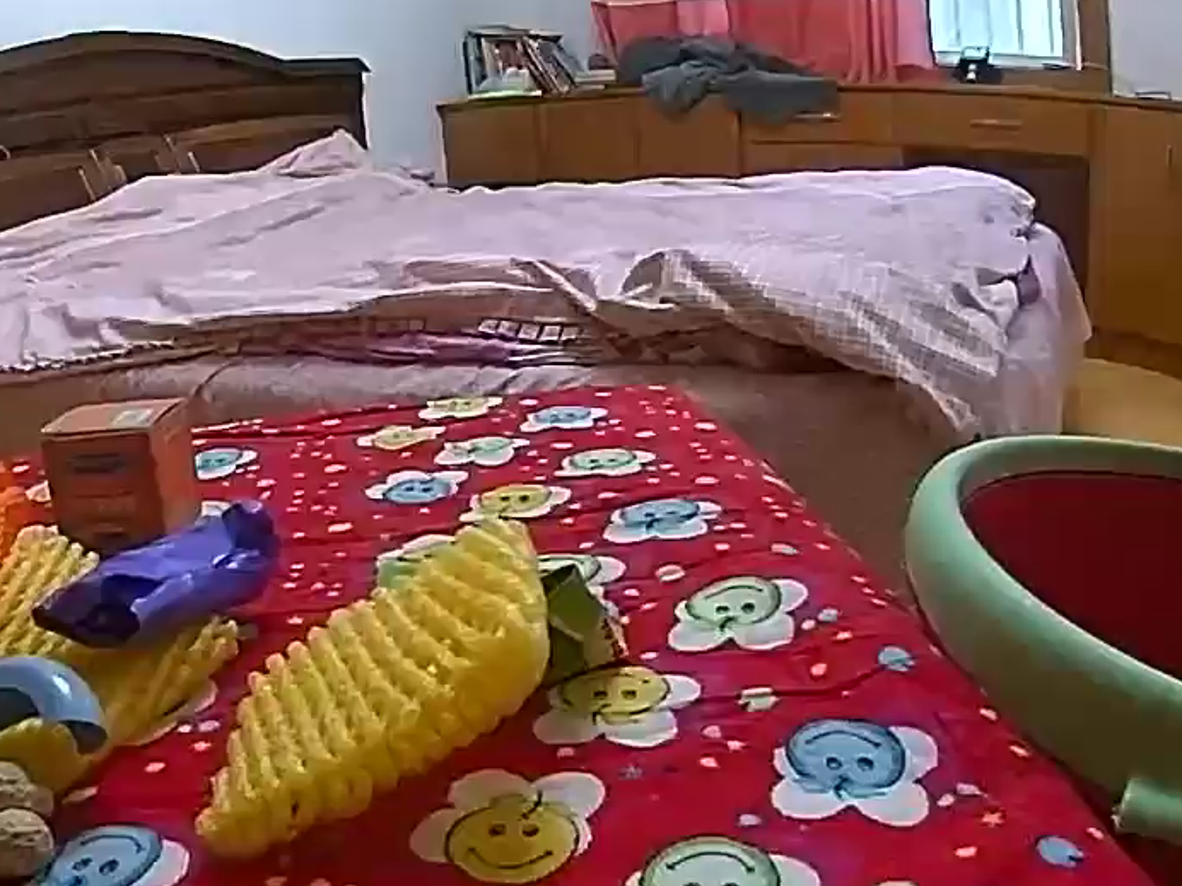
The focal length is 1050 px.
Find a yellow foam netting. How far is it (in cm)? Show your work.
Location: (381, 697)
Endpoints: (209, 796), (544, 583)
Span in the image = sqrt((544 - 209)^2 + (796 - 583)^2) = 397 px
Physical span: about 8.1 cm
Depth = focal length * physical span / span in the image = 1050 * 8.1 / 397 = 21.4 cm
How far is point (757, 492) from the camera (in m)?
0.36
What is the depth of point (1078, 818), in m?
0.18
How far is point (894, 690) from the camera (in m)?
0.23
